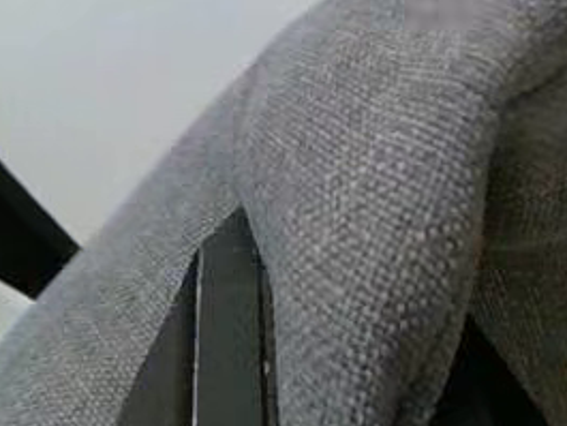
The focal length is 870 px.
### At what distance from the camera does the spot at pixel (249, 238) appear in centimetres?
9.0

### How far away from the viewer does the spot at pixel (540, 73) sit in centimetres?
8.1

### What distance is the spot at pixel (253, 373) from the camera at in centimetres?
7.6

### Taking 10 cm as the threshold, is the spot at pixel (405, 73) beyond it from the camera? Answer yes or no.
no

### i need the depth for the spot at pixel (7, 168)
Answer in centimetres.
120.4

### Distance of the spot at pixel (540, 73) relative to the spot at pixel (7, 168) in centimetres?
119.8

